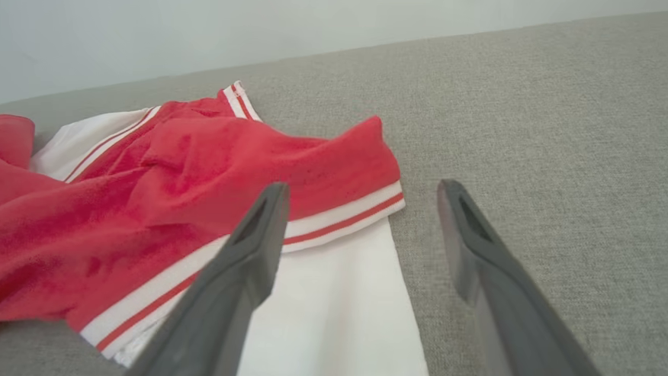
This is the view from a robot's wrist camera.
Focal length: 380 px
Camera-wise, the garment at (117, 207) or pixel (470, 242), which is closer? Pixel (470, 242), it seems.
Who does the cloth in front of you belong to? I can't tell from the photo who owns it.
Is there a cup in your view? No, there's no cup.
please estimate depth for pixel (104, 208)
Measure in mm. 193 mm.
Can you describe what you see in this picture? A crumpled red and white cloth with striped edging lies on a grey textured surface, with my two dark gripper fingers in front of it.
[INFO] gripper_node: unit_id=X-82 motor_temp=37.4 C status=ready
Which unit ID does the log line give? The log line gives the unit ID as X-82.
